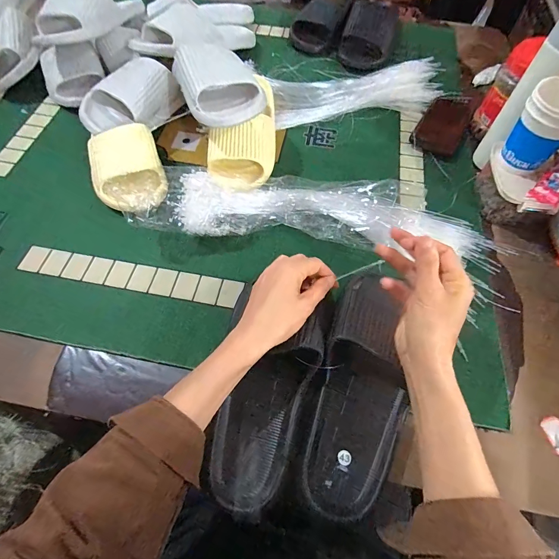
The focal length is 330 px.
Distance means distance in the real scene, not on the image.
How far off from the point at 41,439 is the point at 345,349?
38.2 centimetres

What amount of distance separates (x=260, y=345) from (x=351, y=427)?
0.137m

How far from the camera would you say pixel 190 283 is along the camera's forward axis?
1.481 ft

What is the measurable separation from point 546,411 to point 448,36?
831 millimetres

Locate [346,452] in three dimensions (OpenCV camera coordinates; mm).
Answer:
(69, 177, 342)

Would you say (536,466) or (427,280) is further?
(536,466)

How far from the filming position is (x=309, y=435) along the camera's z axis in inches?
13.46

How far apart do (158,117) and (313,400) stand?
1.620 feet

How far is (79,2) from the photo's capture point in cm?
61.7

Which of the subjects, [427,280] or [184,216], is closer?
[427,280]

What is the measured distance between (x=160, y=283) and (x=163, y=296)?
1.9 cm

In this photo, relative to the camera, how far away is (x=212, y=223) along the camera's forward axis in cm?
46.2

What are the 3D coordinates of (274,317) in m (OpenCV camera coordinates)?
(-0.005, 0.037, 0.328)

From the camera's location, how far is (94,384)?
0.383 meters

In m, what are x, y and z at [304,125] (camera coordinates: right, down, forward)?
(0.046, -0.282, 0.613)

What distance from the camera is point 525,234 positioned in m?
0.500

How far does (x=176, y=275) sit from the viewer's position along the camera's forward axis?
0.458 meters

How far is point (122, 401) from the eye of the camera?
1.259ft

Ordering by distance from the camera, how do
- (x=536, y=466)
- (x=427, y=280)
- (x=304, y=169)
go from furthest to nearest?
(x=304, y=169) > (x=536, y=466) > (x=427, y=280)

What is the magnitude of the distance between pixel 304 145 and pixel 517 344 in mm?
444

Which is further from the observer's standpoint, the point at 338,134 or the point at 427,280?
the point at 338,134

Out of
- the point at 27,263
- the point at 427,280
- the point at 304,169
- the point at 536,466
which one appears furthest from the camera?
the point at 304,169

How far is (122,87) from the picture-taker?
544 mm
